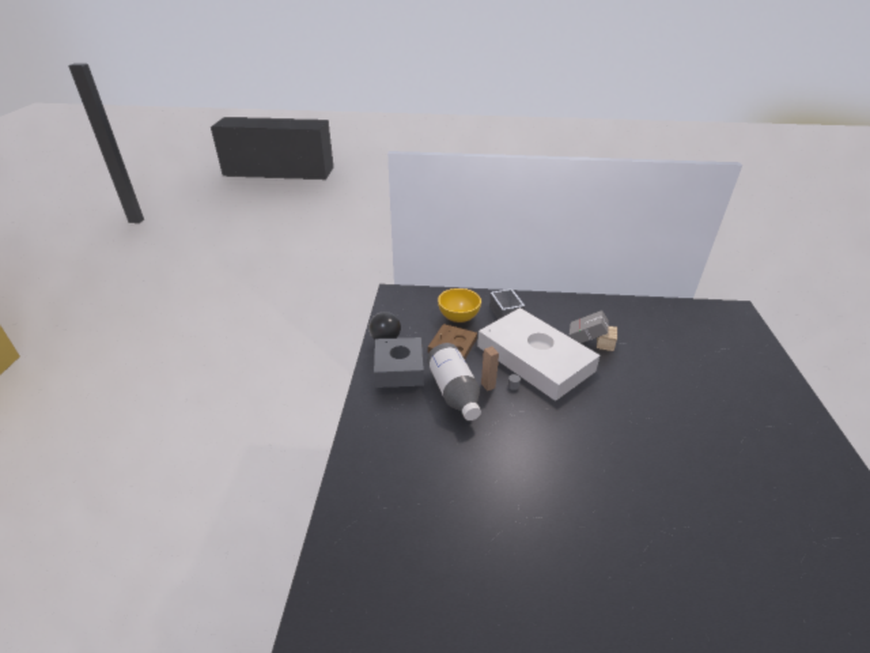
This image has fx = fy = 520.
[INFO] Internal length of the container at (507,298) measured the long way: 6.3 cm
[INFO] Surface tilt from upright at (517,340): 90 degrees
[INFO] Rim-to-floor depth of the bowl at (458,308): 4.2 cm
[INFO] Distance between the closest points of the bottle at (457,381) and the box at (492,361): 2.4 cm
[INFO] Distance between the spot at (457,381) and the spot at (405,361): 12.7 cm
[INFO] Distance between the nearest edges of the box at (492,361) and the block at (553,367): 5.7 cm
